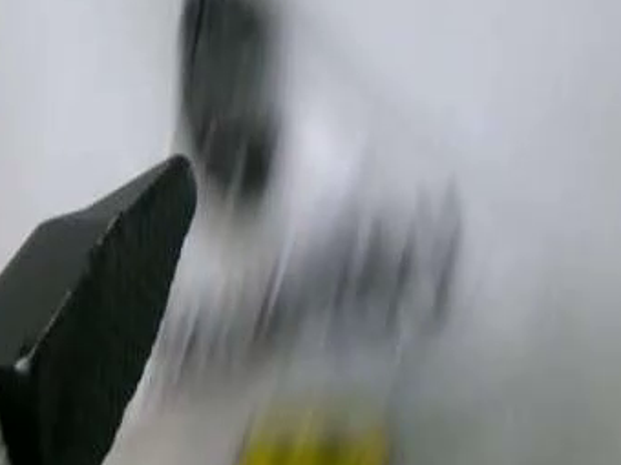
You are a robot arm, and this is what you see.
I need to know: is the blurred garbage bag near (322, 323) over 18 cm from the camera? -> yep
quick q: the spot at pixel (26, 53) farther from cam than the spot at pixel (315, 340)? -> yep
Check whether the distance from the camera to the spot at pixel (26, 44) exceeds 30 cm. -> yep
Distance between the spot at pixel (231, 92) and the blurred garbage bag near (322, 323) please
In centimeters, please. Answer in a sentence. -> The distance of the spot at pixel (231, 92) from the blurred garbage bag near (322, 323) is about 12.1 cm.
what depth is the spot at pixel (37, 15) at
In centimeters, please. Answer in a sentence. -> From the lens, the spot at pixel (37, 15) is about 45.2 cm away.
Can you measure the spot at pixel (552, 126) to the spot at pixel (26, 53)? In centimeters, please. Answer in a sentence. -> The actual distance between the spot at pixel (552, 126) and the spot at pixel (26, 53) is close to 38.1 cm.
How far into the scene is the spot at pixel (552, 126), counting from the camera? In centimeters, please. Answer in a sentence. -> From where the picture was taken, the spot at pixel (552, 126) is about 33.9 cm away.
